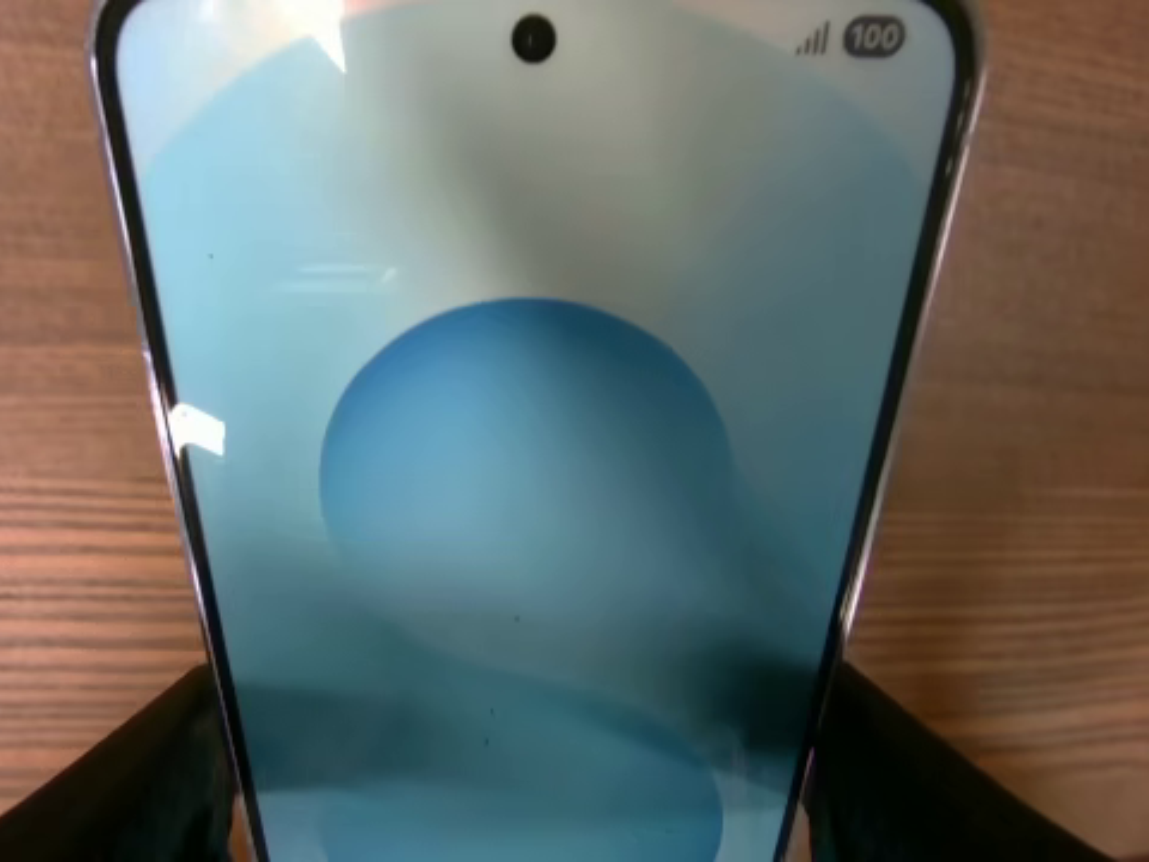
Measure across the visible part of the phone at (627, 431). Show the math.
Real span ~ 7.0 cm
Edge pixels: (159, 431), (891, 431)
Span in the image = 891 - 159 = 732 px
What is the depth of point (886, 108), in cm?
6.2
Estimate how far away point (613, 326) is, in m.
0.070
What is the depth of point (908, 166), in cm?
6.4
